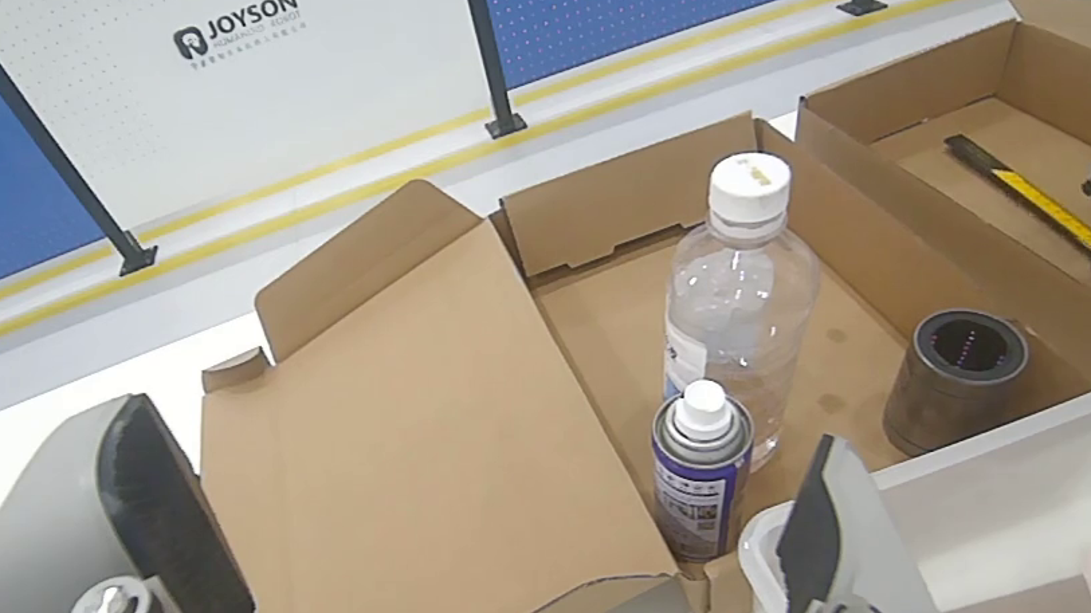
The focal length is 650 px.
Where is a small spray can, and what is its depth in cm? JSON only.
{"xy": [702, 433], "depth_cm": 27.3}
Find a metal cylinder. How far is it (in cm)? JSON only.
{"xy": [965, 360], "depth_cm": 32.7}
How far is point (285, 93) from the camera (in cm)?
217.2
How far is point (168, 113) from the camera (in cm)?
212.1
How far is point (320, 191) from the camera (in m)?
2.339
